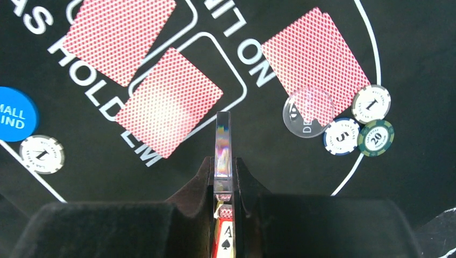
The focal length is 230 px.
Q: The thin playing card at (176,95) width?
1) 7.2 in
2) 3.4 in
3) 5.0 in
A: 2)
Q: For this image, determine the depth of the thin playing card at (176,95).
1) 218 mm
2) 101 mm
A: 1)
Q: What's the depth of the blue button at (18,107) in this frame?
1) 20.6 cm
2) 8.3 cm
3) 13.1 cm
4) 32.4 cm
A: 1)
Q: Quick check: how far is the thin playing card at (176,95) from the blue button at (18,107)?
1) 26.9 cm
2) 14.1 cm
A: 2)
